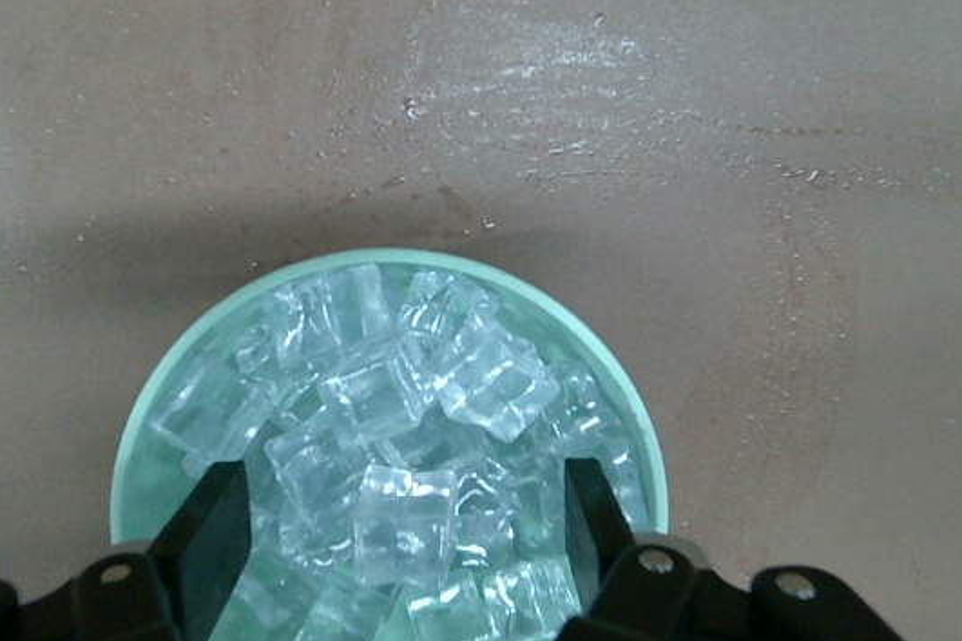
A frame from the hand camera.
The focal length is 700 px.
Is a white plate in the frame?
no
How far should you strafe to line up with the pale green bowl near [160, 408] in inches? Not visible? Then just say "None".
left 2.3 inches
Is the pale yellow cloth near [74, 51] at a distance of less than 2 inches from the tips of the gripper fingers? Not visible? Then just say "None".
None
